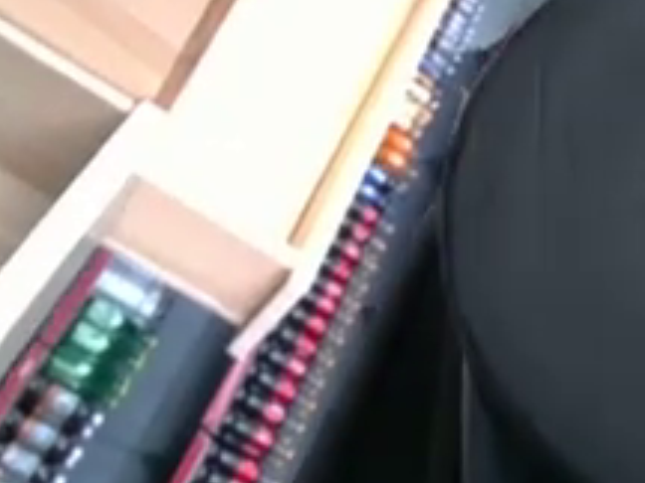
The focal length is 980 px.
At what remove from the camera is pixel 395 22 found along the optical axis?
1276mm

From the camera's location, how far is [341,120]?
113.7 centimetres

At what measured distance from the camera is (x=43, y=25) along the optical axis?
0.821 metres

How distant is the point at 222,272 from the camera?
966mm

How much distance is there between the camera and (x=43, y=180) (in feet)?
3.033

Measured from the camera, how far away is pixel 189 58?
31.38 inches

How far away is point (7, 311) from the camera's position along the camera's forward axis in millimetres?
678
